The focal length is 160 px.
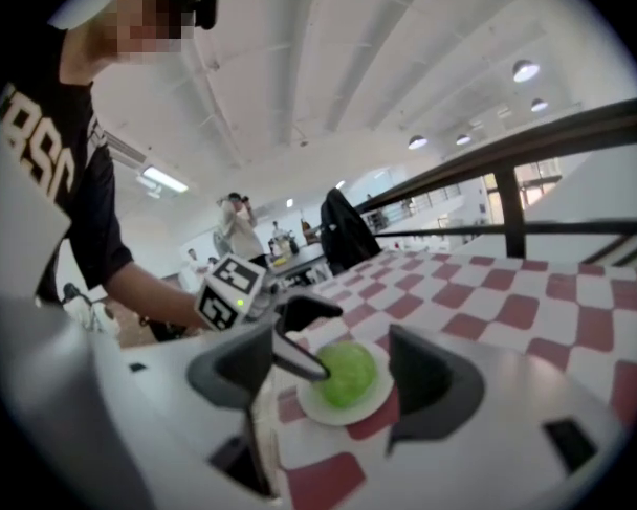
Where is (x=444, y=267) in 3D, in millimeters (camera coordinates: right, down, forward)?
(363, 39, 379)

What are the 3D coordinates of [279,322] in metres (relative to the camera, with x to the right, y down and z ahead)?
(-0.051, 0.086, 0.192)

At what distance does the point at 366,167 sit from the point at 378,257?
516.9 centimetres

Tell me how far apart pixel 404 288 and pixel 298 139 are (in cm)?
511.1

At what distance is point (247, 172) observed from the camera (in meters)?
4.010

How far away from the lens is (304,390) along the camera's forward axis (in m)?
0.218

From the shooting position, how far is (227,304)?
0.154 meters

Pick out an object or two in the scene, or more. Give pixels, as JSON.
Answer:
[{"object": "cabbage", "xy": [347, 374]}, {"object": "dish", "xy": [331, 414]}]

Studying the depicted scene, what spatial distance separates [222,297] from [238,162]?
464.6 cm

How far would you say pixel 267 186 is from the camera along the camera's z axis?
4.294 m

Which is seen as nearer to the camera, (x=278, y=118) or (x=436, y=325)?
(x=436, y=325)

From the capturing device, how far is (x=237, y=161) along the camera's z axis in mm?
3481

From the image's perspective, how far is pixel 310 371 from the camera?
0.144 meters

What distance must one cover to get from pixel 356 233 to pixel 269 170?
4.413 m

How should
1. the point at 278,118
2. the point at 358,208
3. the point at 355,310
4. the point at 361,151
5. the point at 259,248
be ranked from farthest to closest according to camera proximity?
the point at 361,151 > the point at 278,118 > the point at 259,248 > the point at 358,208 > the point at 355,310

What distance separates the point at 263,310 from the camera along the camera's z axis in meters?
0.199

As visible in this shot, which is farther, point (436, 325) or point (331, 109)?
point (331, 109)

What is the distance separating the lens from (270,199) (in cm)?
443.4
